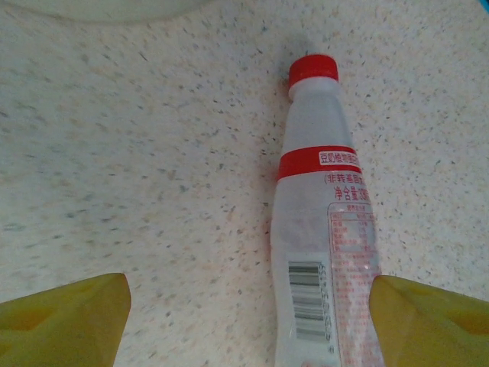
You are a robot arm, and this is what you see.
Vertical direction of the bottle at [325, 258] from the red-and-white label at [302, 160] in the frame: down
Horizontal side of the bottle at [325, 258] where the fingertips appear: left
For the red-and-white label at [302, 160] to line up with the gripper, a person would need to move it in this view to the left.
